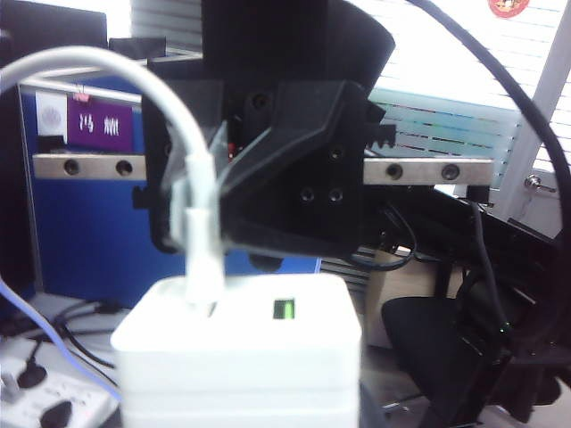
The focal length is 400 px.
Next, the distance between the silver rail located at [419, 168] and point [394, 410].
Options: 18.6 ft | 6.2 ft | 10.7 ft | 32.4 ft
6.2 ft

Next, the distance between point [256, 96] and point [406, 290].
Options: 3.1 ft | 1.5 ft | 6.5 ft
6.5 ft

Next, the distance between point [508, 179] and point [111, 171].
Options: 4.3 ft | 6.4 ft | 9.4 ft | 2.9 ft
6.4 ft

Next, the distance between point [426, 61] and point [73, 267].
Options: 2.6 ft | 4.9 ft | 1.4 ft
4.9 ft

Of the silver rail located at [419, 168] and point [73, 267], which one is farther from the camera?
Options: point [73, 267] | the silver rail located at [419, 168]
point [73, 267]

